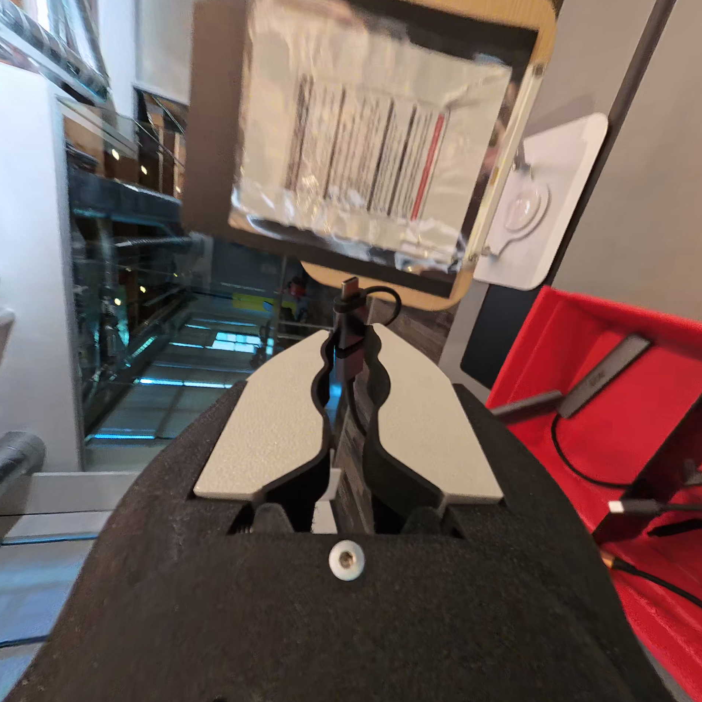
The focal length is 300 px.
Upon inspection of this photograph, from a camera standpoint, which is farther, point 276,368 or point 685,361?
point 685,361

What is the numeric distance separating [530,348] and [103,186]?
15.080ft

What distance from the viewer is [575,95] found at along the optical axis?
1.370ft

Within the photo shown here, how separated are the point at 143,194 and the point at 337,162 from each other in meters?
5.350

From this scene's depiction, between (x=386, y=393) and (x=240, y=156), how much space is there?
396 mm

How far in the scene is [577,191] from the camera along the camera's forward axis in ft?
1.290

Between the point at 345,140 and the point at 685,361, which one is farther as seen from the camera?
the point at 345,140

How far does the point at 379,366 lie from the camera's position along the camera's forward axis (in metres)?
0.102

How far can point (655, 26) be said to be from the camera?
1.102 ft

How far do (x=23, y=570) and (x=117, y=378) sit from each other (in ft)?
7.653

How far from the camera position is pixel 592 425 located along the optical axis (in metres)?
0.347

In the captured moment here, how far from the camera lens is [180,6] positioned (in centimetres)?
276.5

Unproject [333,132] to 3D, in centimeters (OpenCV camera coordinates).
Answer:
(-2.1, -25.8, 35.1)

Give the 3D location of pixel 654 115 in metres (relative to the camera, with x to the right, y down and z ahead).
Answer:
(0.333, -0.258, 0.327)

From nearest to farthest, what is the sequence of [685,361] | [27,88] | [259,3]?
[685,361] → [259,3] → [27,88]

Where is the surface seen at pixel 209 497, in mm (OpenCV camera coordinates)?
(-29, 31, 62)

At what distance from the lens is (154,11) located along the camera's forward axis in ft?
8.944

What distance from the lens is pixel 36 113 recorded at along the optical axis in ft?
5.942

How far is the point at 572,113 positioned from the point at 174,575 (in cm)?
62.3

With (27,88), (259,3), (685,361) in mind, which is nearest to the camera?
(685,361)

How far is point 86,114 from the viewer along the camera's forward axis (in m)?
2.197

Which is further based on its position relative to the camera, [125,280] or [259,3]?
[125,280]

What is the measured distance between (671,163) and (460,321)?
1.085ft
